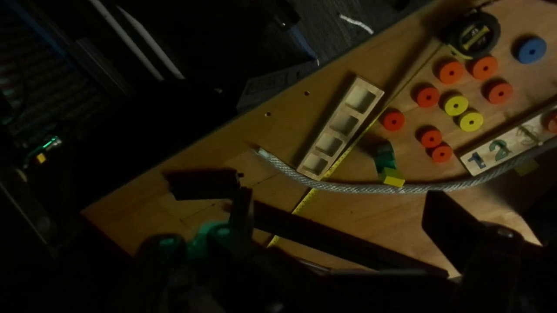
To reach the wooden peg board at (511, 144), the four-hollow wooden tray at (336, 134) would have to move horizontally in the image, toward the right.
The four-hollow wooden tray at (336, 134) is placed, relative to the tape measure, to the left in this shot.
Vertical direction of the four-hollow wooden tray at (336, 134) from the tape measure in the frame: down
